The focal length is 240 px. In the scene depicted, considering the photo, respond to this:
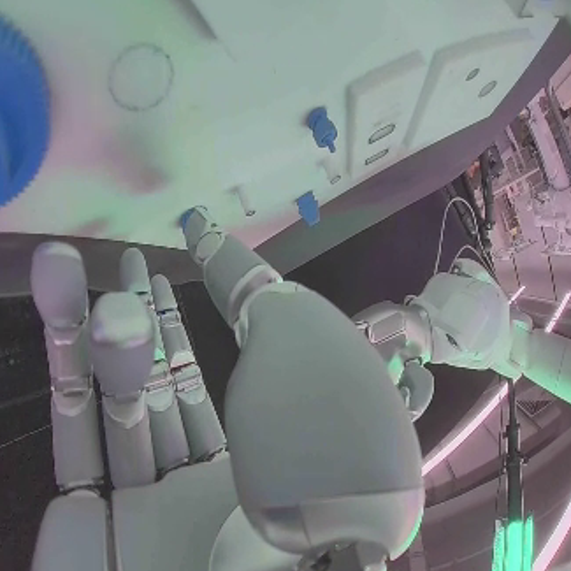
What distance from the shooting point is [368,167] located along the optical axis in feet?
0.776

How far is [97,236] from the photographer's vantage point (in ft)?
0.382

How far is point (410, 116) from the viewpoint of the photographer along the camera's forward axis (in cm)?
17.0

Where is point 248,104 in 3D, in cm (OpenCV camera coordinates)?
(-1.5, -7.0, 10.3)

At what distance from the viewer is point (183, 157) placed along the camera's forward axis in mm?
110

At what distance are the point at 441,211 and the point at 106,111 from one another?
828 mm

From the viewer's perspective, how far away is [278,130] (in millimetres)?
133

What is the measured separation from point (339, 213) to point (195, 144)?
30.8cm

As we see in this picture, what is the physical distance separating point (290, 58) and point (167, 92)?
53 millimetres

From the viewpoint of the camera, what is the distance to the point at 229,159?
0.133 m

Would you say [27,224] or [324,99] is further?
[324,99]

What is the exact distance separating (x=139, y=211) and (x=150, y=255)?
0.070 m

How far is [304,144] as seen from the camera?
0.161 m

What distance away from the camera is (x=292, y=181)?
0.670ft

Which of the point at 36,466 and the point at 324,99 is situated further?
the point at 36,466

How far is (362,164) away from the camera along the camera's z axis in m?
0.221

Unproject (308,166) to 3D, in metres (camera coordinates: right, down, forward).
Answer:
(0.021, -0.079, 0.192)

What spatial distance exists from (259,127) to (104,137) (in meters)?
0.079

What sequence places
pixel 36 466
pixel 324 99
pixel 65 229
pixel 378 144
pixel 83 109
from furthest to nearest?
pixel 36 466, pixel 378 144, pixel 324 99, pixel 65 229, pixel 83 109

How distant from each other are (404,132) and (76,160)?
0.793 feet

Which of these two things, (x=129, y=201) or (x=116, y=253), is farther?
(x=116, y=253)

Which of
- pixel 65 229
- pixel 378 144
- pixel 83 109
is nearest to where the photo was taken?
pixel 83 109

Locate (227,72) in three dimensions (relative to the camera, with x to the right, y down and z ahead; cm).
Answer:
(-2.0, -6.9, 8.1)
